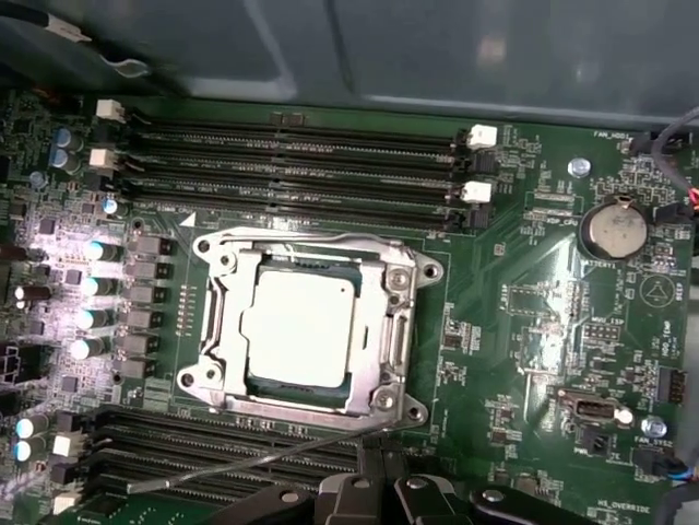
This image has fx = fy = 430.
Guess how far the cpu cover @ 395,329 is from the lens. 16.5 cm.
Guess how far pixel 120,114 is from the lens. 17.3 cm.
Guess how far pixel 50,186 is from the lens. 19.2 cm.
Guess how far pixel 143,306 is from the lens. 18.3 cm.
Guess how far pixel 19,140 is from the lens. 19.5 cm.
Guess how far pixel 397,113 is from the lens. 17.4 cm.
